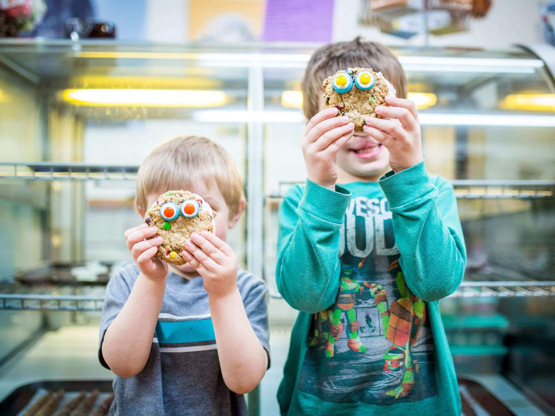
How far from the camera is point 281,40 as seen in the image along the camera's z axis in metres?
1.43

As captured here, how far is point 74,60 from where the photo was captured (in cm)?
132

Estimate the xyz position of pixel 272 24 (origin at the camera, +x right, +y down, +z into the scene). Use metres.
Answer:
(-0.02, -0.68, 1.44)

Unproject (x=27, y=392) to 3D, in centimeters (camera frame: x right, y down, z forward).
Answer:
(-85, 63, 133)

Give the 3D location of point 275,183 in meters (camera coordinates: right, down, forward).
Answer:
(-0.01, -0.09, 1.38)

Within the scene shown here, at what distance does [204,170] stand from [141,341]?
371 mm

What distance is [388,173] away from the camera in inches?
29.5

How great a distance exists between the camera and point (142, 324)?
2.39 feet

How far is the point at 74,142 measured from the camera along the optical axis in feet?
4.80

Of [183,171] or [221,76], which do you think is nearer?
[183,171]

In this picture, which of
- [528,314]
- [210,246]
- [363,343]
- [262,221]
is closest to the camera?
[210,246]

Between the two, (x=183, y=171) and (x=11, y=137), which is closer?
(x=183, y=171)

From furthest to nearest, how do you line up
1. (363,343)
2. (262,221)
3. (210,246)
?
1. (262,221)
2. (363,343)
3. (210,246)

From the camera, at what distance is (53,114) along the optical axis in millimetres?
1411

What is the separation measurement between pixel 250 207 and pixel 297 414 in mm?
582

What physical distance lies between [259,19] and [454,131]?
45.5 inches

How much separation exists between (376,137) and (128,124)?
104 centimetres

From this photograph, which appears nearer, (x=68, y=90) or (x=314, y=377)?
(x=314, y=377)

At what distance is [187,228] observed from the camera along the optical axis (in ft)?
2.29

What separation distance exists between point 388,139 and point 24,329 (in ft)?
5.01

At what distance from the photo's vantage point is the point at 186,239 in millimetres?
693

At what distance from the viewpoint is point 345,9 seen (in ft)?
6.64

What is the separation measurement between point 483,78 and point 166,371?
1.40 meters
